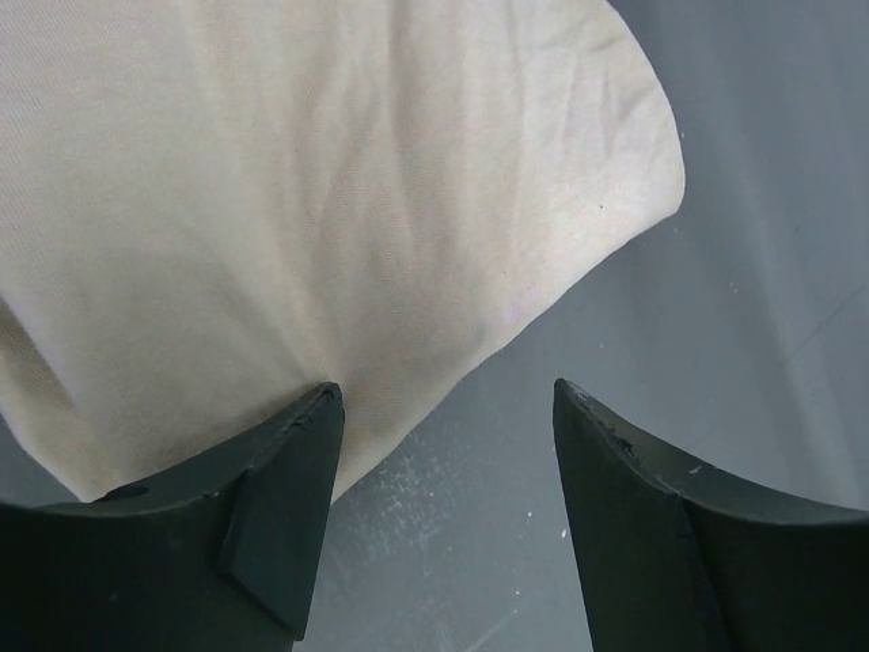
- Distance the end effector must still advance to draw level with the fabric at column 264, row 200? No need to be exact. Answer in a sentence.
- The forward offset of the fabric from the gripper's fingertips along the gripper's pointing direction is 3 cm.
- hmm, the fabric... left of my hand or right? Answer in a sentence.
- With the gripper as reference, the fabric sits to the left.
